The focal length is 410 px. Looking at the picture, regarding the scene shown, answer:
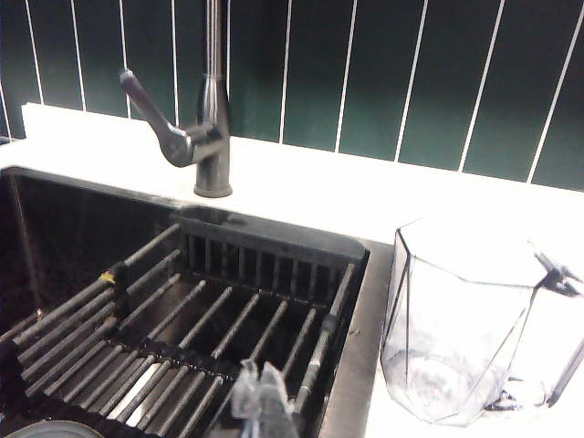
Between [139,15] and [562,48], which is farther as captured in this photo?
[139,15]

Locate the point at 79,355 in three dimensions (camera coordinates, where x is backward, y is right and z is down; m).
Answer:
(-0.324, -0.169, 0.107)

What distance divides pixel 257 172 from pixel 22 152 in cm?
34.8

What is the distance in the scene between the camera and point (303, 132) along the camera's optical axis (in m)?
0.546

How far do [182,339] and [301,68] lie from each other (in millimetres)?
345

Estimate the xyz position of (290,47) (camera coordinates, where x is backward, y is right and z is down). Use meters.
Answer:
(-0.512, -0.008, -0.209)

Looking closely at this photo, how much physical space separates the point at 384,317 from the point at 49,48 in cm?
61.2

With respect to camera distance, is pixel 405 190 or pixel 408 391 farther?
pixel 405 190

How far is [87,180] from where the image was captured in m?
0.521

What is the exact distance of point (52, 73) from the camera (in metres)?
0.623

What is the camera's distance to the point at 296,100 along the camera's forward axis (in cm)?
53.3

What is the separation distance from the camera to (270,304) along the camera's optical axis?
17.24 inches

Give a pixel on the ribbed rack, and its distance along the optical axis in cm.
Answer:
(182,319), 40.3 cm

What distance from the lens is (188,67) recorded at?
1.829ft

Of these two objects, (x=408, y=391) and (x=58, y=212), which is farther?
(x=58, y=212)

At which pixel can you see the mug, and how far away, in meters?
(454, 322), 0.206 meters

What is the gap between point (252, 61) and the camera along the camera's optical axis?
531 millimetres

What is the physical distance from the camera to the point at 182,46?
1.805 ft

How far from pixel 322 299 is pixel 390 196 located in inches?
7.13
